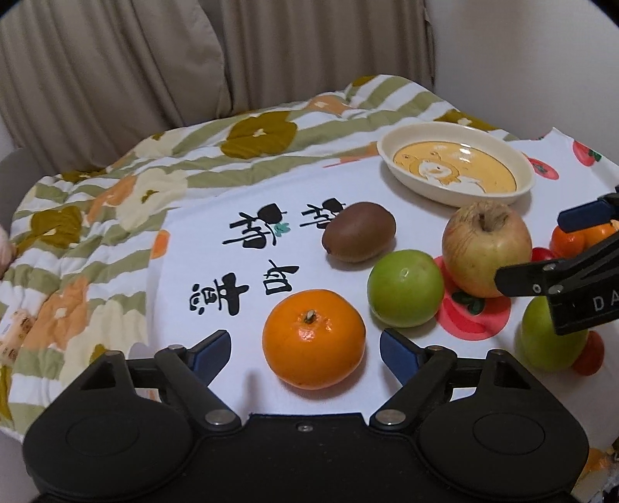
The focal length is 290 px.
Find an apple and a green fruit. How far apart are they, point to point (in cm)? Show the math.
Apple: pixel (486, 236), depth ≈ 16.1 cm
Green fruit: pixel (405, 281), depth ≈ 16.6 cm
Difference across the image ≈ 6.5 cm
Depth difference = 16.6 − 16.1 = 0.5 cm
Straight-line distance = √(difference across the image² + depth difference²) = √(6.5² + 0.5²) = 6.5 cm
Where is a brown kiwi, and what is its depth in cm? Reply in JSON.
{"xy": [362, 231], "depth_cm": 22.0}
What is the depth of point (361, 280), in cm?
22.5
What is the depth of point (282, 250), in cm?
26.2
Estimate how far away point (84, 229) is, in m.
0.724
